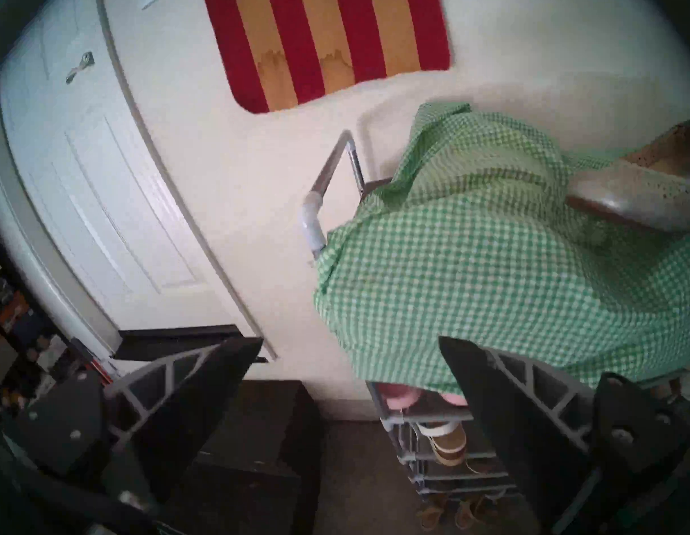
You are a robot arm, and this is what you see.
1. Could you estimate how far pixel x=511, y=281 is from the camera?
It's about 6.8 inches away.
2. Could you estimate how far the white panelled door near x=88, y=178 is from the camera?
It's about 26.4 inches away.
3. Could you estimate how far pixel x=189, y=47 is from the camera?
It's about 15.7 inches away.
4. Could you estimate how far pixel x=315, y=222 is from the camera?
It's about 8.3 inches away.
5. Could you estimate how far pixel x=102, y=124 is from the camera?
It's about 21.8 inches away.
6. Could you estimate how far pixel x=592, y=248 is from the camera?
It's about 8.0 inches away.
